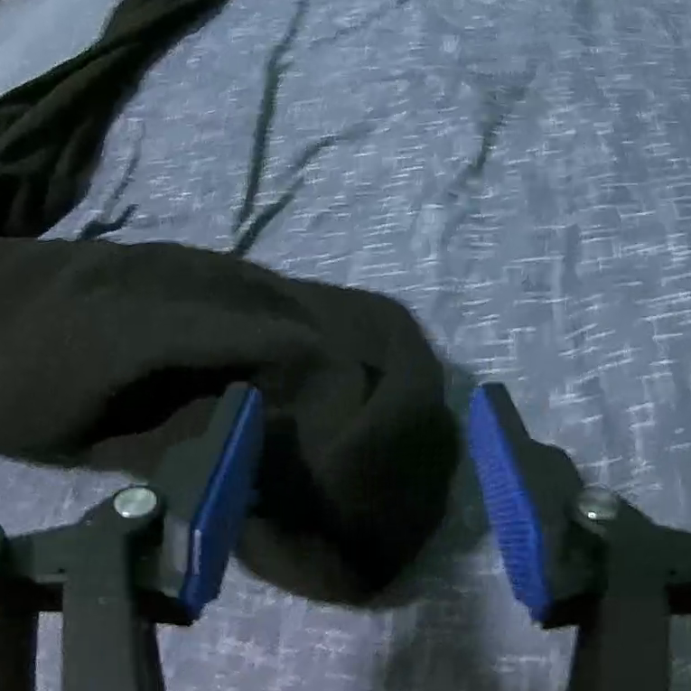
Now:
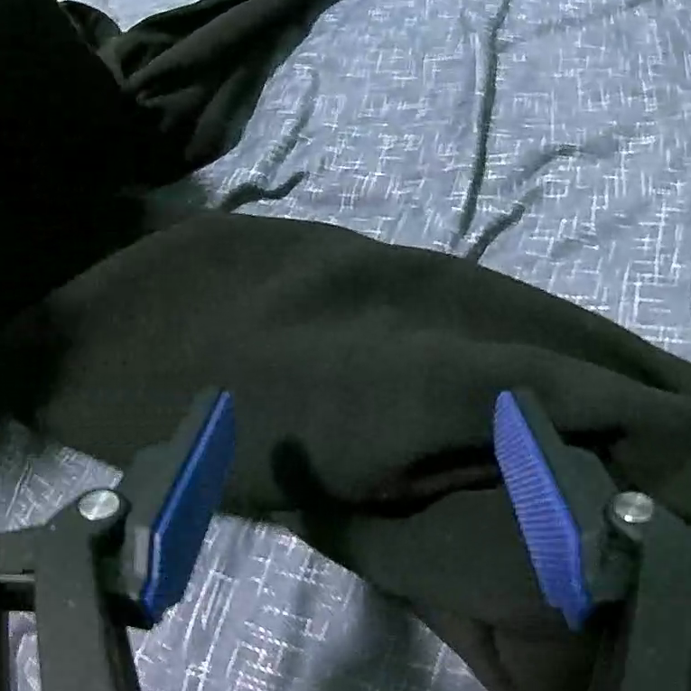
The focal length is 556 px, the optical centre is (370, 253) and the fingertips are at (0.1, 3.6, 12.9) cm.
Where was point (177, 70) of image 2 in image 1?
[25, 138]
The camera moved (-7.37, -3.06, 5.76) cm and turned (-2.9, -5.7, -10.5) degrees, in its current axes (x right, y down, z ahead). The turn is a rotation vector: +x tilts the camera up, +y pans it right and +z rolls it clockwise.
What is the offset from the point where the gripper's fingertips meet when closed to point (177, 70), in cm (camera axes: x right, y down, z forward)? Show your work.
In image 1: (25, 138)
Lens distortion: too large to triangulate
Depth ≈ 30.9 cm
Right of the camera ≈ -11.7 cm
Down from the camera ≈ -11.1 cm
Offset = (right, down, depth) - fingertips = (-11.7, -11.1, 30.9) - (0.1, 3.6, 12.9) = (-11.8, -14.7, 18.0) cm
Would closing now pinch that exact spot? no
